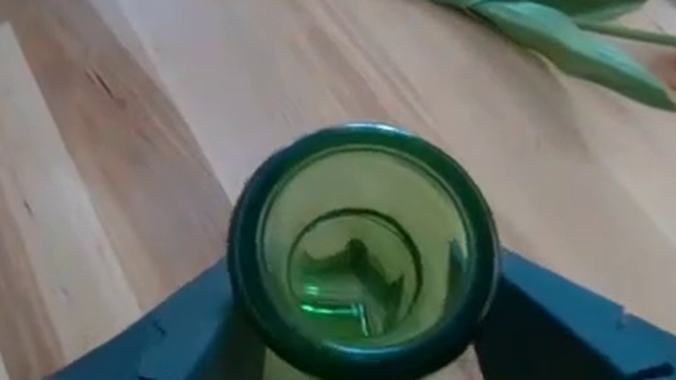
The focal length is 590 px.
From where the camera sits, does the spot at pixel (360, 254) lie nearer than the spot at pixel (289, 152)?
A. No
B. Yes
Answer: A
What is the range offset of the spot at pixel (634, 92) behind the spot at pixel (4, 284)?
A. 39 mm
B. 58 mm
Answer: A
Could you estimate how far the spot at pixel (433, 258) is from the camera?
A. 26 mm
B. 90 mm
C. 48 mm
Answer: B
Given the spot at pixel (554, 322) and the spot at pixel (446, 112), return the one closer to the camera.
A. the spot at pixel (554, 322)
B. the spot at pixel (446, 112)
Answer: A
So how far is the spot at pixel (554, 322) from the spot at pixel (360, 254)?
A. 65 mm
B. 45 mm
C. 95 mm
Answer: B
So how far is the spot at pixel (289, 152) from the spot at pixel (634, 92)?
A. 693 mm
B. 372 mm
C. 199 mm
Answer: C
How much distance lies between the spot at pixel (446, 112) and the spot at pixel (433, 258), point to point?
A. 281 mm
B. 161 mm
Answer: B
